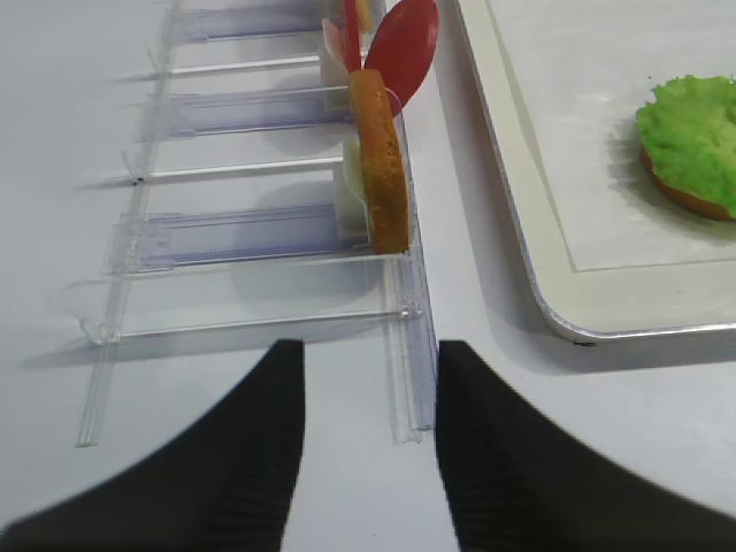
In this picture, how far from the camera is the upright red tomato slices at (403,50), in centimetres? 35.7 cm from the camera.
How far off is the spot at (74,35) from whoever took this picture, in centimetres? I'd estimate 47.8 cm.
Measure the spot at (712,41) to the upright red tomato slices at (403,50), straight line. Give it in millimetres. About 246 mm.
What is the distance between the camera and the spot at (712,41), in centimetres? 42.4 cm, roughly.
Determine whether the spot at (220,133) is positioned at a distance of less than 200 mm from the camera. nope
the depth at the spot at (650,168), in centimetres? 35.0 cm, roughly.
